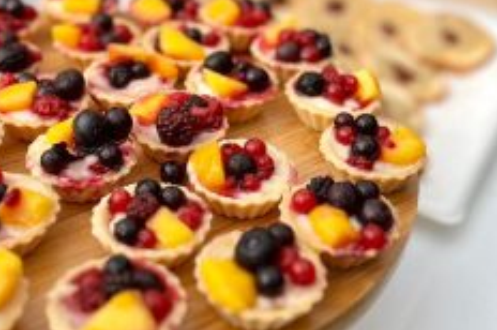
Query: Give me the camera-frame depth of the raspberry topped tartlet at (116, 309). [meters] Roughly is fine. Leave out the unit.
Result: 0.53
